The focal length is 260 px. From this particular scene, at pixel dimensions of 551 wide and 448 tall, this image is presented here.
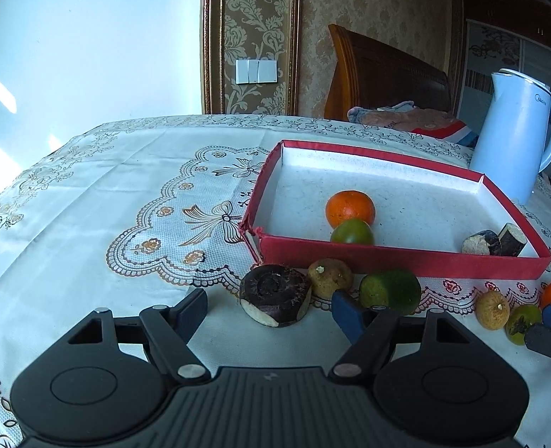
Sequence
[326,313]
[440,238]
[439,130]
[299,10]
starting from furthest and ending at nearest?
[439,130] > [299,10] > [440,238] > [326,313]

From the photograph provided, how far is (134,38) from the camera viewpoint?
58.6 centimetres

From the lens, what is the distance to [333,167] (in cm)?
33.9

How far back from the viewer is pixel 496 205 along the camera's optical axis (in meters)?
0.278

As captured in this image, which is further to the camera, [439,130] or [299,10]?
[439,130]

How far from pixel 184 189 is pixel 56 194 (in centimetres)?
20.3

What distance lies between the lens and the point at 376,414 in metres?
0.043

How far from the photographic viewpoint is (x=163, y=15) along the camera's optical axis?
1.926 ft

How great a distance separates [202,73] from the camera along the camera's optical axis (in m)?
0.740

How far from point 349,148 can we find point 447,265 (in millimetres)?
202

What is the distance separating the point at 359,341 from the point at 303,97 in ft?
3.955

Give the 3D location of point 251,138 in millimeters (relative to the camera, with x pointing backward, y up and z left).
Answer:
(-445, 149, 40)

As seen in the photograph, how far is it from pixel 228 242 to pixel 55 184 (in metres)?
0.318

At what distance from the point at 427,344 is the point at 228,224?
0.648 ft

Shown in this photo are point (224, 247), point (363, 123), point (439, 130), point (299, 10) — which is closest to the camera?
point (224, 247)

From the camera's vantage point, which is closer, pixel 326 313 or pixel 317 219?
pixel 326 313

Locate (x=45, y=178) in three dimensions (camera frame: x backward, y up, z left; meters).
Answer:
(-0.322, 0.081, 0.391)

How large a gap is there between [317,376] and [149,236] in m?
0.206

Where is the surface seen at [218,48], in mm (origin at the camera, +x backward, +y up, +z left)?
(-722, 577, 183)

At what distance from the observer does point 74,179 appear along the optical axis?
313 mm

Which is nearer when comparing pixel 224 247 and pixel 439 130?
pixel 224 247

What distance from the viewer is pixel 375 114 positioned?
106.8 centimetres

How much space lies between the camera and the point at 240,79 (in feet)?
2.738
